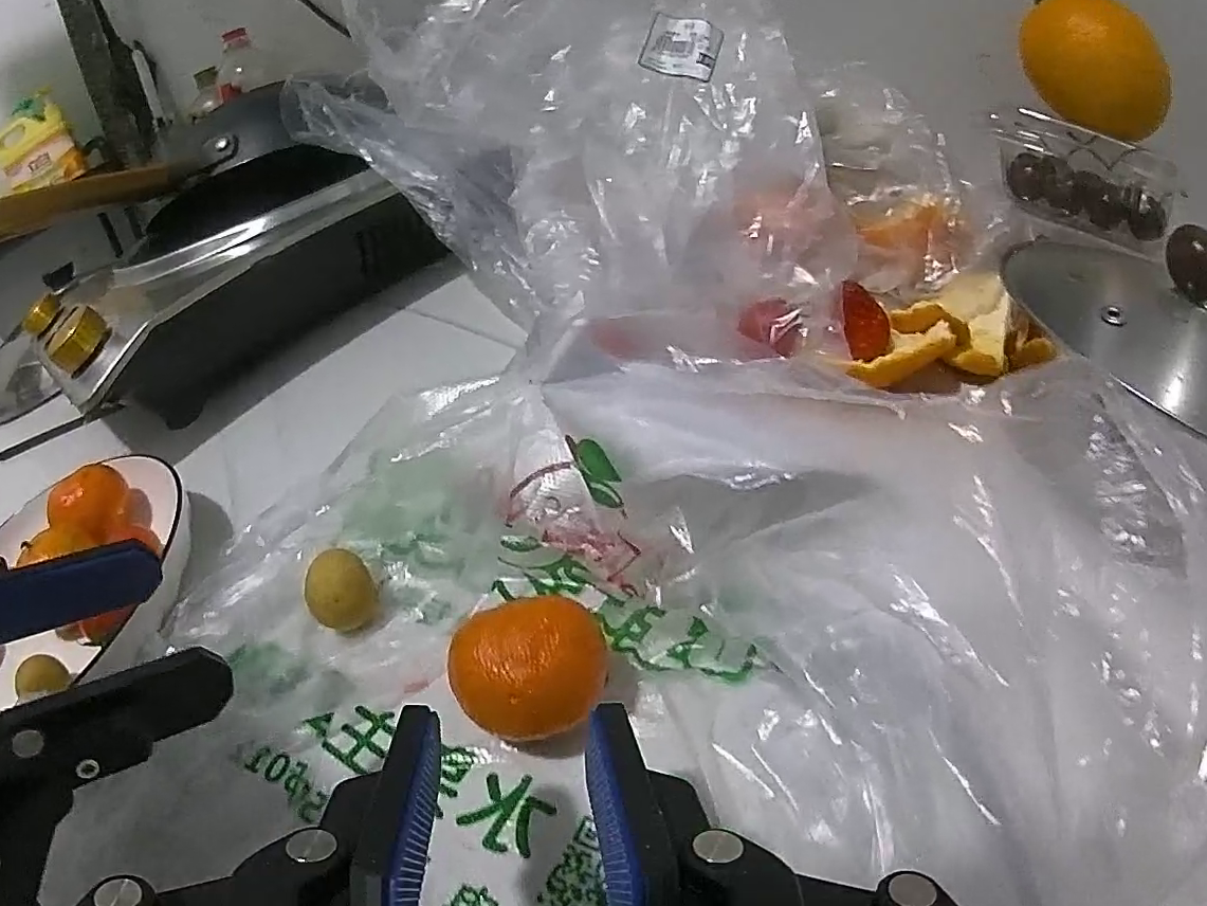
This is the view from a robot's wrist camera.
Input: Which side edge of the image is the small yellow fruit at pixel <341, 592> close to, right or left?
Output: left
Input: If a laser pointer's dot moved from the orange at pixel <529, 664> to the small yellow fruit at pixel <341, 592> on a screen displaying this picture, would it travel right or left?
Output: left
